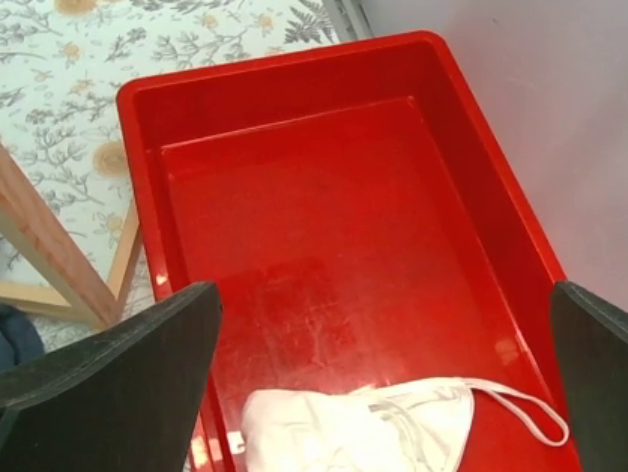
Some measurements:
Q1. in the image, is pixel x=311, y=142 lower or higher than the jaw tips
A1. higher

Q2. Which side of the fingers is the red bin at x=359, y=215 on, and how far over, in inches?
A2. 1.0 inches left

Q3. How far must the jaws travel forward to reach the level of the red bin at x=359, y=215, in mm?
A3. 269 millimetres

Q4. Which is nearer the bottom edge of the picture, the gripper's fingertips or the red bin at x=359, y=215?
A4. the gripper's fingertips

